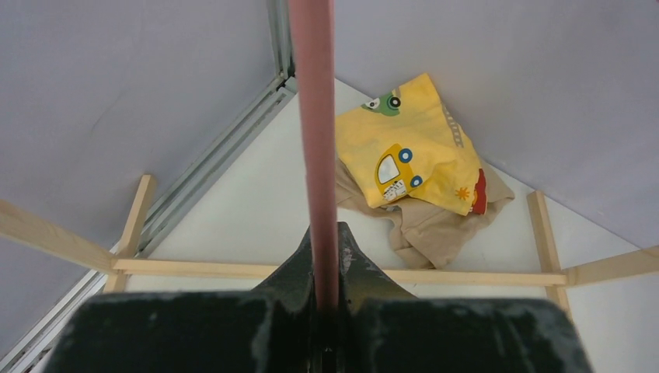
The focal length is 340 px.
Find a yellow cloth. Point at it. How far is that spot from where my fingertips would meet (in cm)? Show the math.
Where the fingertips would meet: at (330, 229), depth ≈ 14.9 cm
Yellow cloth: at (406, 151), depth ≈ 43.5 cm
Ahead = object depth − fingertip depth = 43.5 − 14.9 = 28.6 cm
Right of the fingertips ≈ 9.4 cm
Down from the fingertips ≈ -6.5 cm
Distance = √(ahead² + right² + down²) = √(28.6² + 9.4² + (-6.5)²) = 30.8 cm
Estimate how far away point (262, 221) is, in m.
0.488
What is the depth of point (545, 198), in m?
0.526
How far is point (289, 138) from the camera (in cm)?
54.7
